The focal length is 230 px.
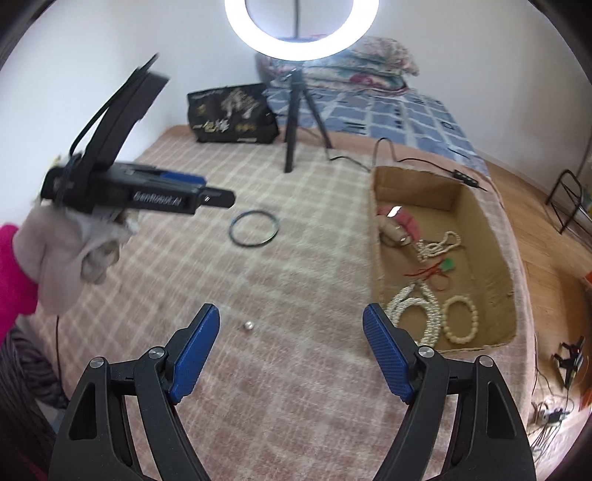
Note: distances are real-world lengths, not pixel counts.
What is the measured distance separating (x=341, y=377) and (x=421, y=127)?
2.630 feet

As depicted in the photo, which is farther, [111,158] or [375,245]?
[375,245]

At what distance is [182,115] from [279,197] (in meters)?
0.60

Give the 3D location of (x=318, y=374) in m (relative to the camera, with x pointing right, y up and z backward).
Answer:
(0.026, -0.125, -0.195)

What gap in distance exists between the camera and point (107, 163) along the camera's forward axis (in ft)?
0.35

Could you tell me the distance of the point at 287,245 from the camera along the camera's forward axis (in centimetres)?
29.8

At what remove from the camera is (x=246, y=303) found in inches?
9.78

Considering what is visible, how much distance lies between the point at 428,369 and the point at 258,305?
0.674ft

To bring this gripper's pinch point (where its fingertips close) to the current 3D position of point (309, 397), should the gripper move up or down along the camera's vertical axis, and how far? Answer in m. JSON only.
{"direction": "down", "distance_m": 0.107}

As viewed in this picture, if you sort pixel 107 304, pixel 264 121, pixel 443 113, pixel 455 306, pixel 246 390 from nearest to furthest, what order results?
pixel 246 390 < pixel 455 306 < pixel 107 304 < pixel 264 121 < pixel 443 113

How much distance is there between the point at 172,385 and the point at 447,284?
0.30 meters

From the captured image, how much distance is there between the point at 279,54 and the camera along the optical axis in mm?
293

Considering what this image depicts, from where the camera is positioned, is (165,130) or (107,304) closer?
(107,304)

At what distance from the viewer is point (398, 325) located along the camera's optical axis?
0.21 m

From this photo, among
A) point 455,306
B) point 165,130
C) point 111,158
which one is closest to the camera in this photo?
point 111,158

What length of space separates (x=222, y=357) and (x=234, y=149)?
0.45m

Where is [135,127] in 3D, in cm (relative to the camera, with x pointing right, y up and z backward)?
(-46.5, 35.3, -49.3)

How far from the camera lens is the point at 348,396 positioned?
0.585ft

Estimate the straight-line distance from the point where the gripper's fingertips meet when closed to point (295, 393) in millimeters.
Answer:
118

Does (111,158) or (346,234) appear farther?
(346,234)

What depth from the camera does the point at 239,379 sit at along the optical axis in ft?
0.64

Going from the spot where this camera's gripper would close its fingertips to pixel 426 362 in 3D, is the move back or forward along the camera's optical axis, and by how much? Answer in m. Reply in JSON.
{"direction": "back", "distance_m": 0.065}

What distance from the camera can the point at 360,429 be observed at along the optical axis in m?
0.15

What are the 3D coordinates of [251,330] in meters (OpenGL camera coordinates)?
(-0.042, -0.090, -0.228)

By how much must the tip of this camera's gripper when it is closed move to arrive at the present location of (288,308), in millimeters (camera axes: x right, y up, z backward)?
(-4, -32, -113)

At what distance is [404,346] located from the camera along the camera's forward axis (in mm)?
77

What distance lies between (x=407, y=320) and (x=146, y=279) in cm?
33.6
